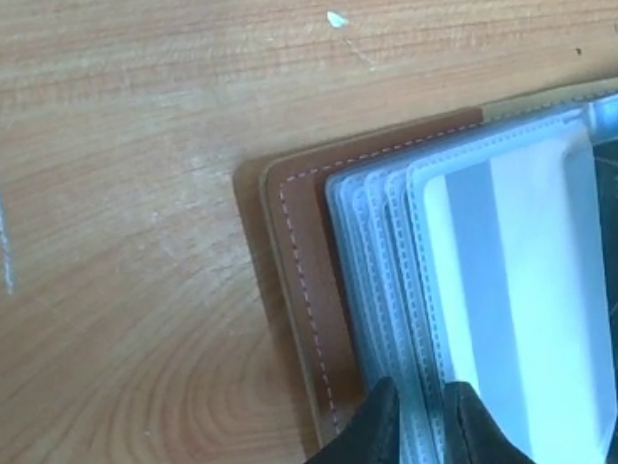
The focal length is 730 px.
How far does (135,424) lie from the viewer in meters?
0.138

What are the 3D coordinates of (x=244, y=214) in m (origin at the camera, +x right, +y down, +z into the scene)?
(-0.012, -0.003, 0.143)

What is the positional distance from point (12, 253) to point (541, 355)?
107mm

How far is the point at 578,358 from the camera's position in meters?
0.164

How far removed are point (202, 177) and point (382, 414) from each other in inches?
2.17

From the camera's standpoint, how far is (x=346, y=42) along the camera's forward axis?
0.490 ft

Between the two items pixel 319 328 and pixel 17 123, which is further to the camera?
pixel 319 328

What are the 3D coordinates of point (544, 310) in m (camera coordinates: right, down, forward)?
(0.053, 0.017, 0.156)

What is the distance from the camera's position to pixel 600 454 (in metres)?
0.172

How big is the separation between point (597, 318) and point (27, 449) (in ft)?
0.405

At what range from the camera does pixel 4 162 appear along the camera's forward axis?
12.5cm

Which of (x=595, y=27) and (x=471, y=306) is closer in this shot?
(x=471, y=306)

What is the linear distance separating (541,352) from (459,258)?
0.034 metres

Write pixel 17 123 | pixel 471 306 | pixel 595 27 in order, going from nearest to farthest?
pixel 17 123
pixel 471 306
pixel 595 27

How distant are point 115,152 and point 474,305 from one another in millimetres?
73

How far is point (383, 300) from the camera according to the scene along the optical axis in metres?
0.141

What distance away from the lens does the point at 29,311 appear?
5.06 inches

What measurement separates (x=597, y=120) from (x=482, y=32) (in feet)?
0.107

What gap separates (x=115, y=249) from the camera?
0.438 ft

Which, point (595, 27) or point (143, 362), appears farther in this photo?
point (595, 27)

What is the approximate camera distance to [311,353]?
0.485 feet

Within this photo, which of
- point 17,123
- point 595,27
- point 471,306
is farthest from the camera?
point 595,27

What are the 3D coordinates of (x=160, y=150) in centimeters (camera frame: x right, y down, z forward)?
(-2.5, -1.4, 13.6)
